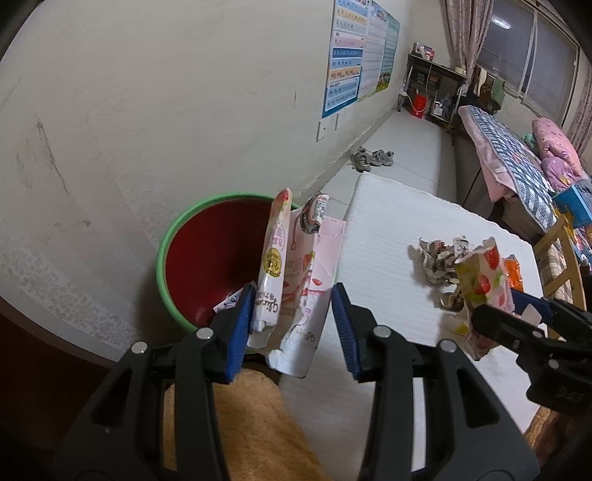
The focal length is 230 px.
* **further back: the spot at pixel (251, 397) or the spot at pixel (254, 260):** spot at pixel (254, 260)
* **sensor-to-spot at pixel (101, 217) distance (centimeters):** 26.9
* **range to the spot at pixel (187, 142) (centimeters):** 36.5
